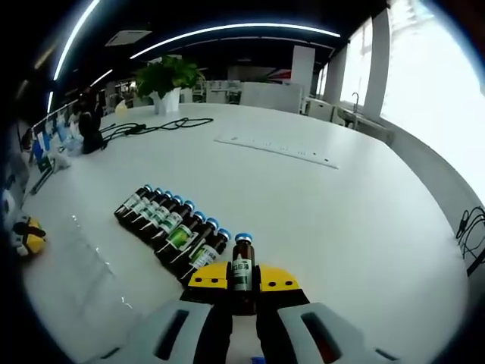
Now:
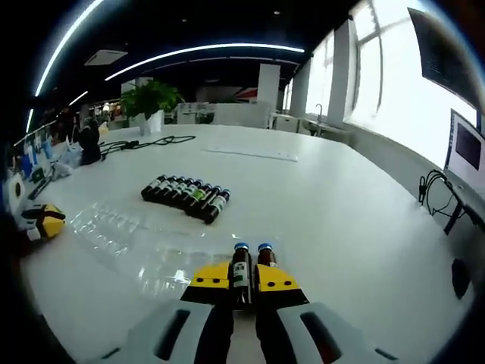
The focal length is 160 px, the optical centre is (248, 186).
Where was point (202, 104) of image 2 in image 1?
[233, 82]
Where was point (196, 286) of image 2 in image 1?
on the gripper
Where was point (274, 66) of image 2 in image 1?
[309, 49]
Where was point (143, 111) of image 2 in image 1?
[157, 90]
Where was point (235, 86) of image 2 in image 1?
[268, 67]
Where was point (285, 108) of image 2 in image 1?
[319, 92]
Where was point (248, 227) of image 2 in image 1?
hidden
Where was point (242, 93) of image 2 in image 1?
[275, 74]
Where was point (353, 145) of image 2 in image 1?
[390, 143]
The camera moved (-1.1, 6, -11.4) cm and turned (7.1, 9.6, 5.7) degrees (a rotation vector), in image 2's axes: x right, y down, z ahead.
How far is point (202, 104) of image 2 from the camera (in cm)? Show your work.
In image 1: (233, 82)
Lens distortion: too large to triangulate
Depth by eye ≈ 420.4 cm
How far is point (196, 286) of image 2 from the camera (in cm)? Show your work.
In image 1: it moves with the camera, so can't triangulate
Depth by eye ≈ 7.2 cm
